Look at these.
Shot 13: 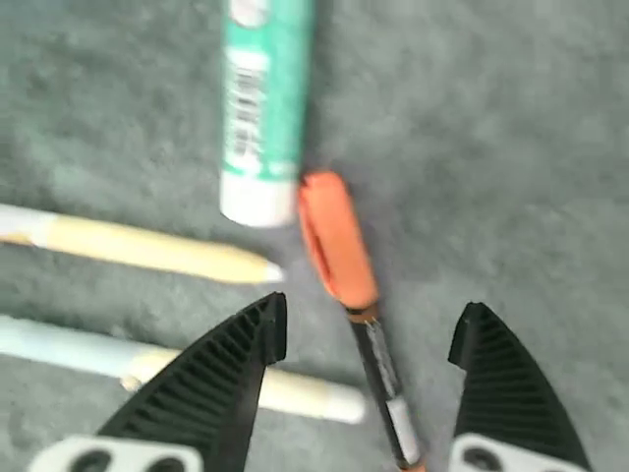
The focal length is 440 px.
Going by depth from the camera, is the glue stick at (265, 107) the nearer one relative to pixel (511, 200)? yes
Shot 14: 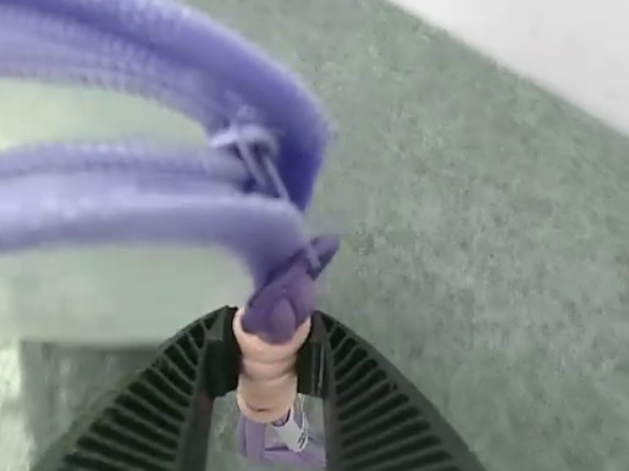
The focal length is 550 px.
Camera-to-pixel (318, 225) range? The camera is 11.4 in from pixel (318, 225).
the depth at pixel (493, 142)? It's 13.2 in away.
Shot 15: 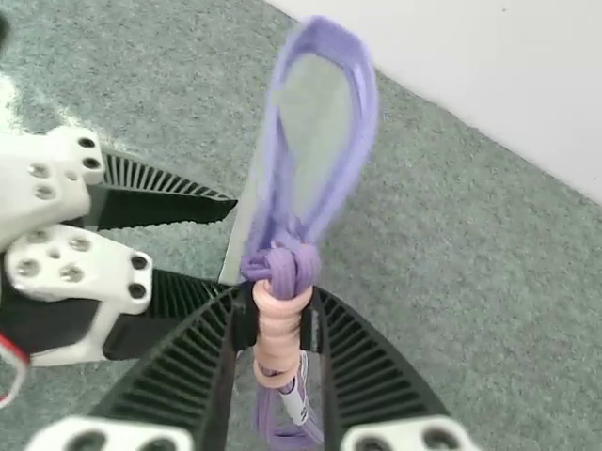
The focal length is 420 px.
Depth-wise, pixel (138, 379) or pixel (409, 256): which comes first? Pixel (138, 379) is closest.
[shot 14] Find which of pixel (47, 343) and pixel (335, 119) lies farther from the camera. Pixel (335, 119) is the farther one.
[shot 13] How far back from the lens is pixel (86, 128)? Maybe 5.1 in.
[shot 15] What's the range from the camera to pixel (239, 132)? Roughly 16.0 in from the viewpoint.
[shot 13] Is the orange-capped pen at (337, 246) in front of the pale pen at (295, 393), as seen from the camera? yes
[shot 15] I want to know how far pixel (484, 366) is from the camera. It's roughly 15.2 in from the lens.
